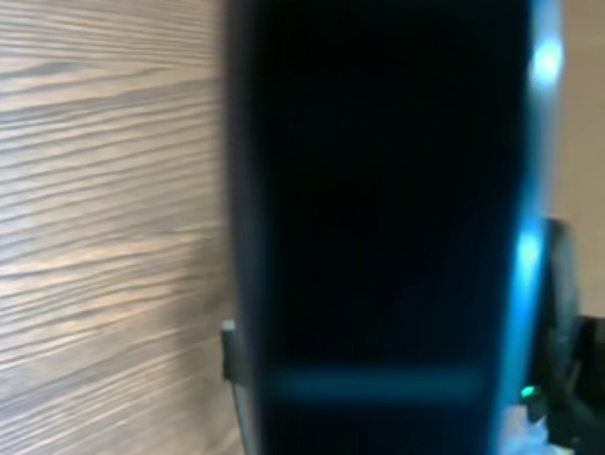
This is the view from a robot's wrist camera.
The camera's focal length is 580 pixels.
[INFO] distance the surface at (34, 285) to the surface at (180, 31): 21.7 centimeters
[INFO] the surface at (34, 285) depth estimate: 36.2 centimeters
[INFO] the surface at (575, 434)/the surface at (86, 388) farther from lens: The surface at (86, 388)
